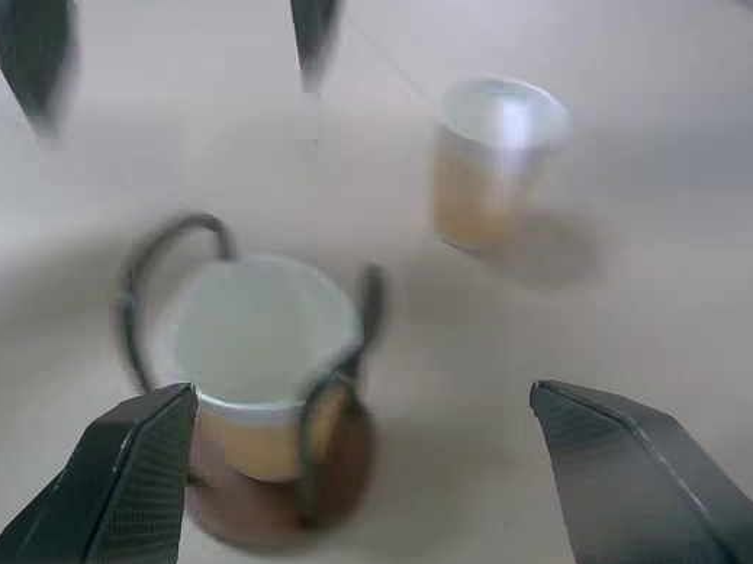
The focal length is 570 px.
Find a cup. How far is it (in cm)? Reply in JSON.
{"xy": [499, 129], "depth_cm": 34.3}
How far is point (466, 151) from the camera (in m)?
0.320
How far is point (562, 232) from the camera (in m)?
0.387
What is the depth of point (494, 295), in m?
0.354
